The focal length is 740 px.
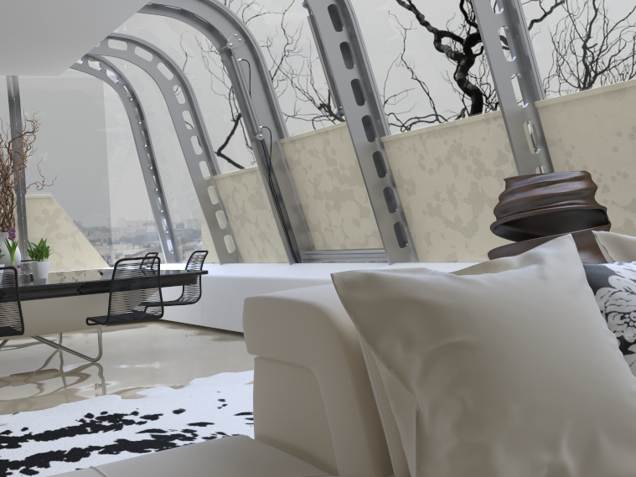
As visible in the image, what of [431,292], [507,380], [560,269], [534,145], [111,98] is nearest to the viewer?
[507,380]

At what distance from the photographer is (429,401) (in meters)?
1.40

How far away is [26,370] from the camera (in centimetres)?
634

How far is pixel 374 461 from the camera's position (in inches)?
63.7

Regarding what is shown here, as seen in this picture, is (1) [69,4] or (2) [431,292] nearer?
(2) [431,292]

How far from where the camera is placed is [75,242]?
975cm

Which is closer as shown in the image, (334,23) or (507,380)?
(507,380)

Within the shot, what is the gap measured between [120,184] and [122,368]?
13.7 feet

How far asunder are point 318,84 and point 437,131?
1.48 metres

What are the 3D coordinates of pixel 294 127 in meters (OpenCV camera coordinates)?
(-0.22, -1.03, 6.91)

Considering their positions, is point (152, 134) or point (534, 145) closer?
point (534, 145)

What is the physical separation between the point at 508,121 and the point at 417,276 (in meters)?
3.21

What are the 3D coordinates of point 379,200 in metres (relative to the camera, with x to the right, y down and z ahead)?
(0.48, -0.30, 5.87)

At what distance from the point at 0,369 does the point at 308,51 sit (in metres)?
3.84

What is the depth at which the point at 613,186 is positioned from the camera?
4.34 m

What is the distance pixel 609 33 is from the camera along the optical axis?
4093 mm

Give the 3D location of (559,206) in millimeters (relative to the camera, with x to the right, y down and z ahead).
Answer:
(1132, -150, 3477)

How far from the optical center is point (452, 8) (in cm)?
492

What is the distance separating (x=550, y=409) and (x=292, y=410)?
75 cm

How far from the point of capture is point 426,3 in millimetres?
5083

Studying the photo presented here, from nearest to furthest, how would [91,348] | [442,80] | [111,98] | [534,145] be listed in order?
1. [534,145]
2. [442,80]
3. [91,348]
4. [111,98]

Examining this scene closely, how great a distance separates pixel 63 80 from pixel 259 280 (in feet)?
12.9

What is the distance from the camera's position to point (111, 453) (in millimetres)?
3600
